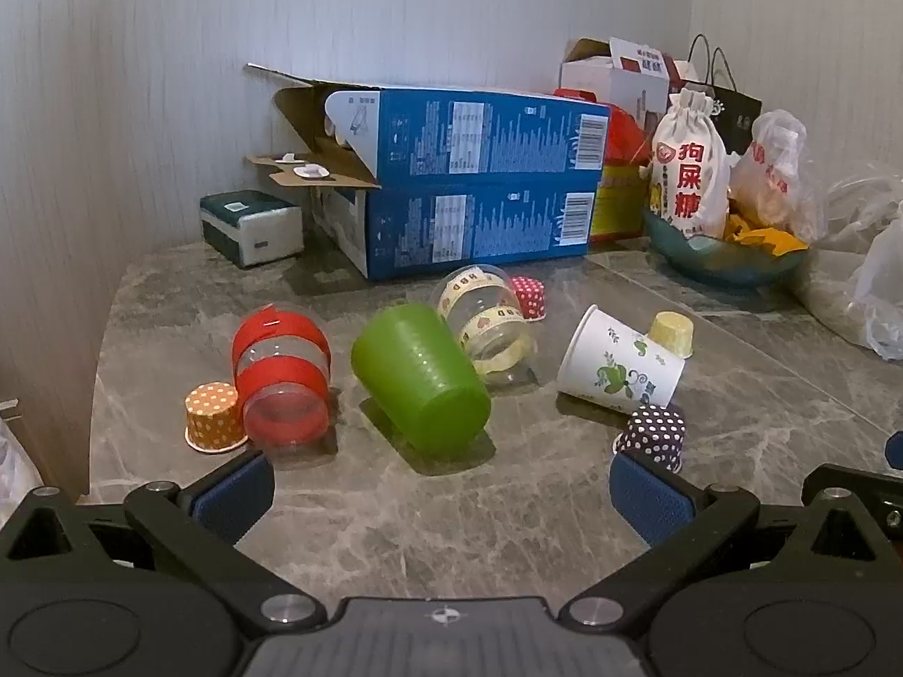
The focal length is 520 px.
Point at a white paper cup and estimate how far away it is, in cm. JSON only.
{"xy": [613, 368], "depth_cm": 34.1}
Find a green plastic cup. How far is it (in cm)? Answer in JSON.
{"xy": [407, 358], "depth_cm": 31.5}
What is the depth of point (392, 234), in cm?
53.9
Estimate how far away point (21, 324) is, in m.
0.573
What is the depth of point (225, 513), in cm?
10.2
